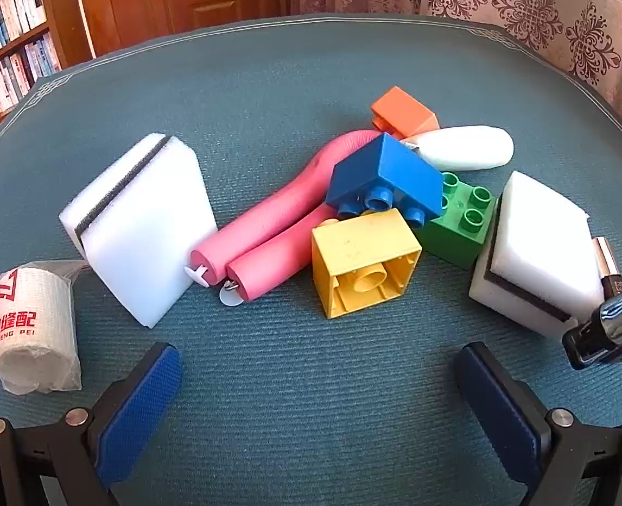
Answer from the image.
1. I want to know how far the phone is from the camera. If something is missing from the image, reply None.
None
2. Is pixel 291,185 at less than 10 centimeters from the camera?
No.
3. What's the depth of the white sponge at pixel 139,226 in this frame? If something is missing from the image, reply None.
9.2 centimeters.
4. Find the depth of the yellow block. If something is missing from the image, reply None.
9.9 centimeters.
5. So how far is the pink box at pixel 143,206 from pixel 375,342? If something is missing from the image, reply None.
None
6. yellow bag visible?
No.
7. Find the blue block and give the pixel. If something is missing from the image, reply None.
385,177
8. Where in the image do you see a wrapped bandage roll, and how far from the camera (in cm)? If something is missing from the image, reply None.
33,330, 8.2 centimeters
